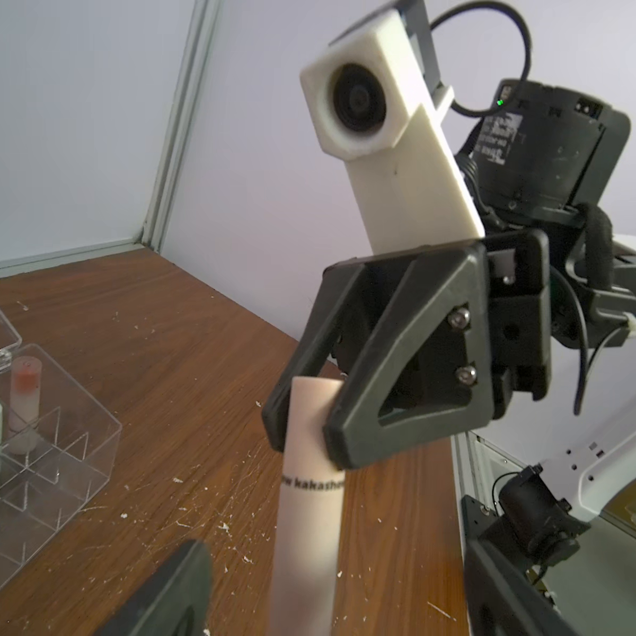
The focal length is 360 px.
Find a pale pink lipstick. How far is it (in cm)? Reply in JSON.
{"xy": [311, 529], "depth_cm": 9.8}
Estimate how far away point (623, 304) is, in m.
0.224
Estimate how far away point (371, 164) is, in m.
0.140
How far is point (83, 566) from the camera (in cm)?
27.7
